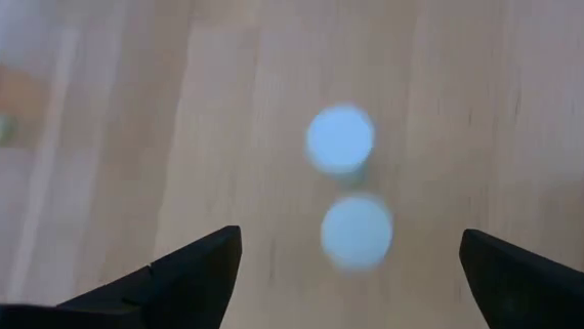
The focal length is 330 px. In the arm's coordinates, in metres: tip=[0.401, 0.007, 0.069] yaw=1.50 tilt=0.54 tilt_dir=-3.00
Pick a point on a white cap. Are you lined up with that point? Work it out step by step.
White cap: at (356, 227)
Where the gripper would land: (353, 245)
Gap right in the image ≈ 0.001 m
Gap up in the image ≈ 0.007 m
Image right, in the arm's axes = (cos(yaw), sin(yaw)) = (cos(1.50), sin(1.50)) = (0.071, 0.997)
Image up, in the arm's axes = (-sin(yaw), cos(yaw)) = (-0.997, 0.071)
Move = gap right * image right + gap up * image up = 0.001 * (0.071, 0.997) + 0.007 * (-0.997, 0.071) = (-0.007, 0.001) m
New position = tip + move = (0.401, 0.007) + (-0.007, 0.001) = (0.394, 0.008) m
Length of the move = sqrt((-0.007)^2 + 0.001^2) = 0.007 m
Lined up (within 0.02 m)? 0.007 < 0.02, so yes
